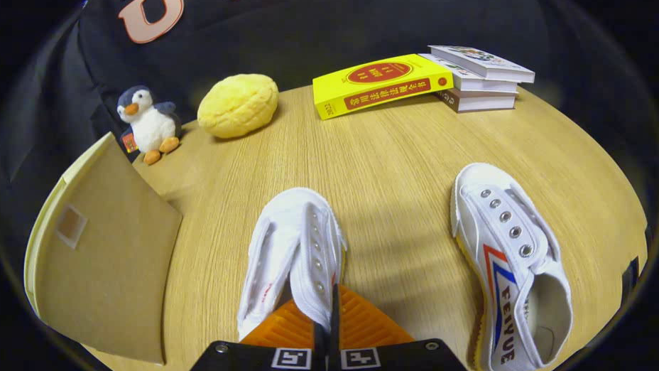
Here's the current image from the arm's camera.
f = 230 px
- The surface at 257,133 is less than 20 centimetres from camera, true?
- no
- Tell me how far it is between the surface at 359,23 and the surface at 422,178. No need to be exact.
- about 54 centimetres
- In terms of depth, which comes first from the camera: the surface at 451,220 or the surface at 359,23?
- the surface at 451,220
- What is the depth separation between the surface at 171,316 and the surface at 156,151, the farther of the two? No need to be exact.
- about 27 centimetres
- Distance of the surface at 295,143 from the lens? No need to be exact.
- about 36 centimetres
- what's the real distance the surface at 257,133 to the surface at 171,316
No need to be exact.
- about 37 centimetres
